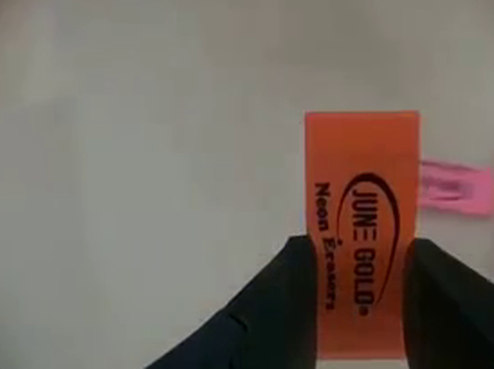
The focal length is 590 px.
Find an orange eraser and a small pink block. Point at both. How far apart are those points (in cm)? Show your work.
Orange eraser: pixel (361, 233), depth ≈ 10.2 cm
Small pink block: pixel (455, 188), depth ≈ 22.6 cm
Gap in the image plane ≈ 5.2 cm
Depth gap = 22.6 − 10.2 = 12.4 cm
Total distance = √(gap in the image plane² + depth gap²) = √(5.2² + 12.4²) = 13.4 cm
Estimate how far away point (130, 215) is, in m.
0.234
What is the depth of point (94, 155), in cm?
24.4
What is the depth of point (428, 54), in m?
0.253
